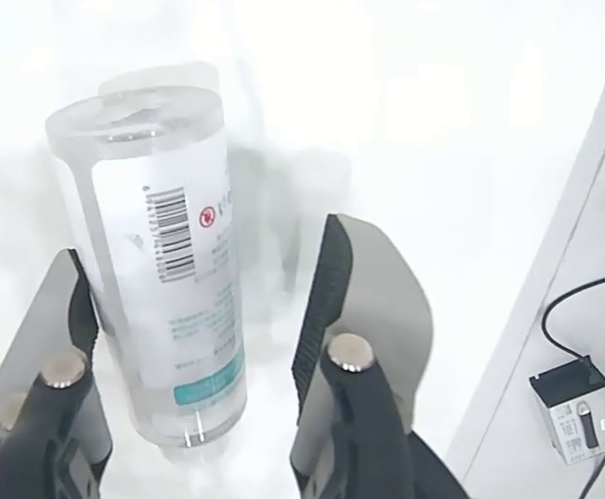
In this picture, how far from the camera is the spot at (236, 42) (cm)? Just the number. 11
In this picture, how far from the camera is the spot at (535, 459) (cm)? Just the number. 112
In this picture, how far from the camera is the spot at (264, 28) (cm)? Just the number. 11
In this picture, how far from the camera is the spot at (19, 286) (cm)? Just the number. 14
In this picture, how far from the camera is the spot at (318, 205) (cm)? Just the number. 14
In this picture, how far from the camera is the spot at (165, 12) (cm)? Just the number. 10
